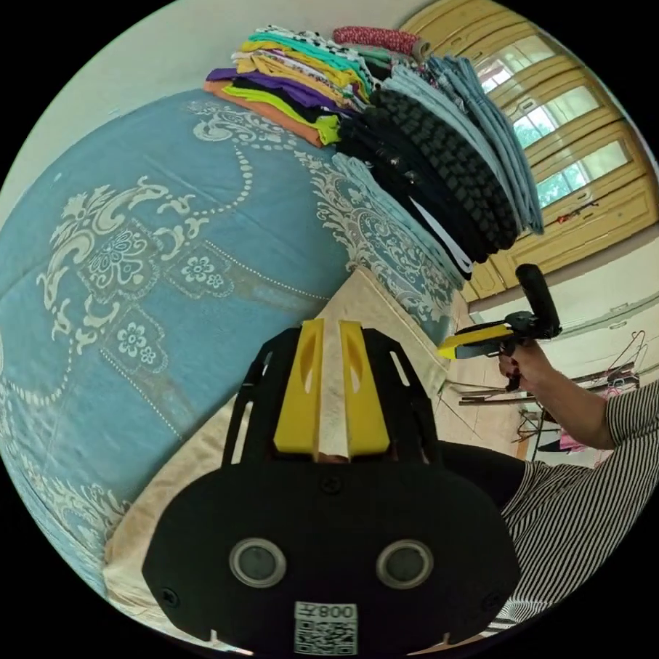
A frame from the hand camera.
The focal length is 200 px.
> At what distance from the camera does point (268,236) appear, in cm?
24.9 cm
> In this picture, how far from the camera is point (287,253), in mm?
256 mm
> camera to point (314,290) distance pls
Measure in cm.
26.3 cm
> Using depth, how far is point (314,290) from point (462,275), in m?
0.391 m
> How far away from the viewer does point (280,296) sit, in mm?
238 mm
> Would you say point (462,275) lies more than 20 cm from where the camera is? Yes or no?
Yes
